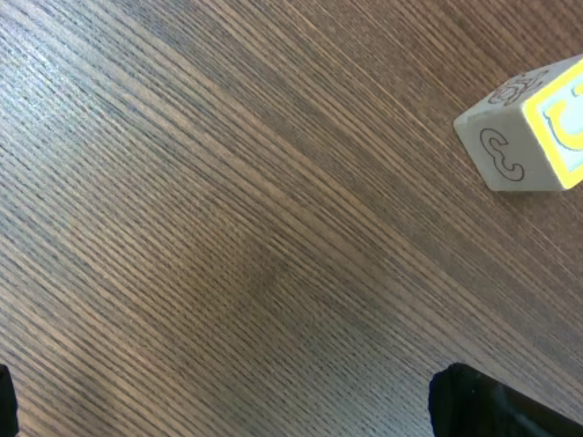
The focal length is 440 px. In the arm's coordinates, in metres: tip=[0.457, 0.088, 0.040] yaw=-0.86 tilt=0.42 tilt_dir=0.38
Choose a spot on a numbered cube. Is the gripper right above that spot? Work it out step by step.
Numbered cube: at (549, 125)
Where the gripper would land: (205, 323)
Gap right in the picture: about 0.097 m
Gap up in the picture: about 0.064 m
Picture right, in the arm's axes = (cos(yaw), sin(yaw)) = (cos(-0.86), sin(-0.86)) = (0.652, -0.758)
Picture up, in the arm's axes = (-sin(yaw), cos(yaw)) = (0.758, 0.652)
Move = gap right * picture right + gap up * picture up = 0.097 * (0.652, -0.758) + 0.064 * (0.758, 0.652) = (0.112, -0.032) m
New position = tip + move = (0.457, 0.088) + (0.112, -0.032) = (0.569, 0.056) m
Length of the move = sqrt(0.112^2 + (-0.032)^2) = 0.116 m
Lined up (within 0.02 m)? 0.116 >= 0.02, so no
